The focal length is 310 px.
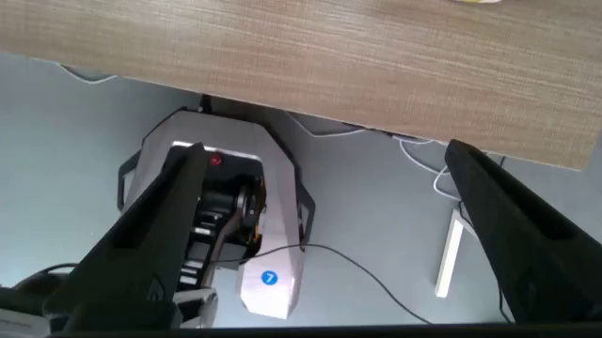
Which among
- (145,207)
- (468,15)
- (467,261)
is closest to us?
(145,207)

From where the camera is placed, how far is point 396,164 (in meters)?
1.035

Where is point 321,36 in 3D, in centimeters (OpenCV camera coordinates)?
(2.2, -13.4, 30.7)

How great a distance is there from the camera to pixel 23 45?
1.081ft

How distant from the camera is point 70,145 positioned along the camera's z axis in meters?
1.104

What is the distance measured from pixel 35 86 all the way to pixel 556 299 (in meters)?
1.446

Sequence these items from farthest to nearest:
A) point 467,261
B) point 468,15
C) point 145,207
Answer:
point 467,261 > point 468,15 > point 145,207

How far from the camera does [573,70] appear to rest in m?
0.299

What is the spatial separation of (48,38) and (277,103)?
0.256 metres

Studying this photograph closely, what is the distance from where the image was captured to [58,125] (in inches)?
43.07

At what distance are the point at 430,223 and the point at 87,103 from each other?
1.268m

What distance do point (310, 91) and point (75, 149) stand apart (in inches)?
44.88

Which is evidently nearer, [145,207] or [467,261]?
[145,207]

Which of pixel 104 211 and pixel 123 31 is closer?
pixel 123 31

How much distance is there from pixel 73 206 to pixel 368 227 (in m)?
1.092

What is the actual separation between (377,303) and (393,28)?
1021mm

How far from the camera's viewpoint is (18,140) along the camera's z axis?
1114 mm

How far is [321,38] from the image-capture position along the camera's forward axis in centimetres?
30.7

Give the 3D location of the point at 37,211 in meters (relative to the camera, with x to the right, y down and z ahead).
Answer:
(-0.992, 0.164, 1.150)

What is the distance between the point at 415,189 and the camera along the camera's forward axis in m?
1.033

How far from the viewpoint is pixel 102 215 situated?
1.146 metres

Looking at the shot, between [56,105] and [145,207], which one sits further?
[56,105]

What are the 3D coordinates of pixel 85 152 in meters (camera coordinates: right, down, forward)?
(-0.777, -0.058, 1.106)
